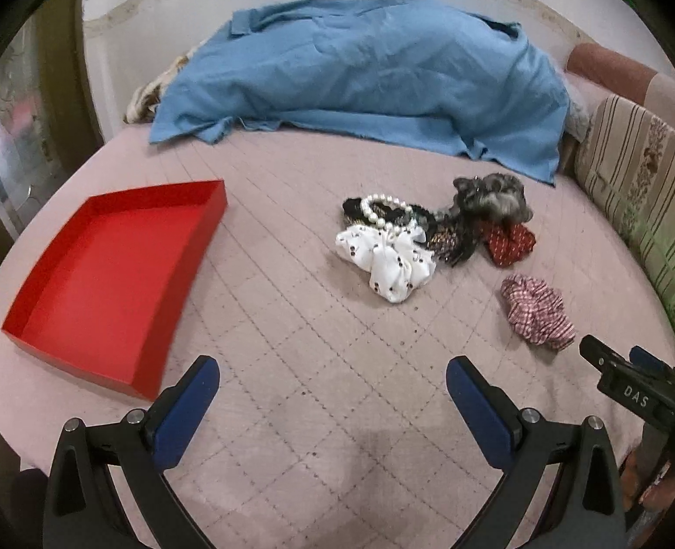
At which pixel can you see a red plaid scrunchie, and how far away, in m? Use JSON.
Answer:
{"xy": [536, 313], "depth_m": 0.185}

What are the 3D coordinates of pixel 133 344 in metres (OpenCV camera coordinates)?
(-0.164, 0.055, 0.164)

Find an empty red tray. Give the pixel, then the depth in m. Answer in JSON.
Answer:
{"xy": [109, 275], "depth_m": 0.204}

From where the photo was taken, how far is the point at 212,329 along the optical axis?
18.7 centimetres

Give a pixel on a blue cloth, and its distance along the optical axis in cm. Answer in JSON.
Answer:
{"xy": [366, 78], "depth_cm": 42.1}

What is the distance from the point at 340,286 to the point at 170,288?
0.456ft

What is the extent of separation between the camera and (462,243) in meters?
0.24

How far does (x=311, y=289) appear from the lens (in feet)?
0.73

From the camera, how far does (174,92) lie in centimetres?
43.7

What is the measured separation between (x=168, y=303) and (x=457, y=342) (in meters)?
0.23

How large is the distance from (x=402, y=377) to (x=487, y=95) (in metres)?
0.58

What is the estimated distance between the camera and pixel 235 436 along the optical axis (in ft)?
0.44

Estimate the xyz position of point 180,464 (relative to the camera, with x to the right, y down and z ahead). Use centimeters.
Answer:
(-9.9, 12.0, 11.5)

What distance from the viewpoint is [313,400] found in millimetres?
158

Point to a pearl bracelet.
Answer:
(382, 207)

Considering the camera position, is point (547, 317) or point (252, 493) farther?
point (547, 317)

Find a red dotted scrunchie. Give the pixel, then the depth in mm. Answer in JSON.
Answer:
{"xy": [508, 243], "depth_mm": 258}

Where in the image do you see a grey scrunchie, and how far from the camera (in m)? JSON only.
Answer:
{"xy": [493, 197], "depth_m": 0.247}

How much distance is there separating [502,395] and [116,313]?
0.28m

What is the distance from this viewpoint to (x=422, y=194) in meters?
0.34

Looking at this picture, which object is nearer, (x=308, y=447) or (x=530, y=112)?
(x=308, y=447)

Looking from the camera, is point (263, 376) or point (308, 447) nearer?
point (308, 447)

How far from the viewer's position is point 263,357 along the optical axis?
177 millimetres
